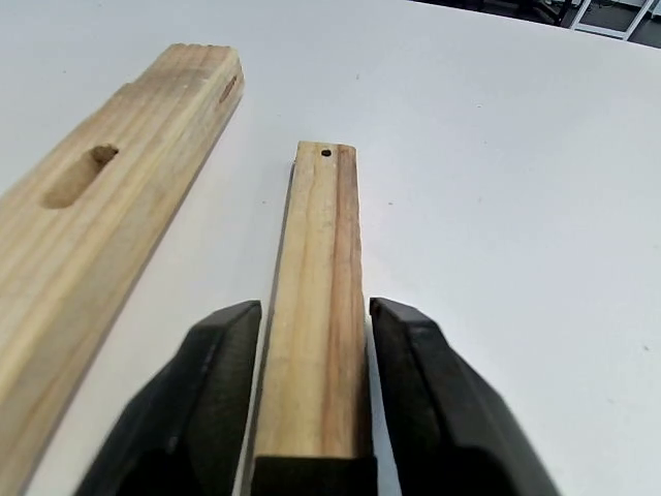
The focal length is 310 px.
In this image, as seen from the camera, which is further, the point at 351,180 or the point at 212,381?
the point at 351,180

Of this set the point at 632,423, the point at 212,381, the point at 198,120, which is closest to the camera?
the point at 212,381

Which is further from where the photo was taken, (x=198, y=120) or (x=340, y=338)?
(x=198, y=120)

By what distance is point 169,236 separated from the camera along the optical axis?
0.127 metres

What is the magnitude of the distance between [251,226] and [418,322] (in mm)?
85

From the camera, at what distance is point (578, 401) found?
0.103 meters

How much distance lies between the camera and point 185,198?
13.9 cm

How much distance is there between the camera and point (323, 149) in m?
0.135

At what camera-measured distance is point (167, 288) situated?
11.5 centimetres

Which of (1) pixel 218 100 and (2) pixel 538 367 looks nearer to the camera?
(2) pixel 538 367

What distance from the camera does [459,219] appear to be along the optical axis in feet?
0.468

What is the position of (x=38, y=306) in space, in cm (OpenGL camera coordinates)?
(-7.3, -0.9, -7.8)

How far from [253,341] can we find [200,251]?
0.052m

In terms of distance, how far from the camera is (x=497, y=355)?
110 mm

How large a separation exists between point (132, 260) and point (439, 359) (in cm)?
9.9

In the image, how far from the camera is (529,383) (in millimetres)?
105

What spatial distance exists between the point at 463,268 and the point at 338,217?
0.057 metres

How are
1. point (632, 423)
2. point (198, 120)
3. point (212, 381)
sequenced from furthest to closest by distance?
1. point (198, 120)
2. point (632, 423)
3. point (212, 381)

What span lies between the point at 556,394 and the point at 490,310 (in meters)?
0.033

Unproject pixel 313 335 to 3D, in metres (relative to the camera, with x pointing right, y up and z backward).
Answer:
(-0.004, -0.019, -0.089)

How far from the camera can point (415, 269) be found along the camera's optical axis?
0.128 m

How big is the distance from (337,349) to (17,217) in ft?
0.338

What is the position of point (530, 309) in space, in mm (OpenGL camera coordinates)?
(78, -15, -121)
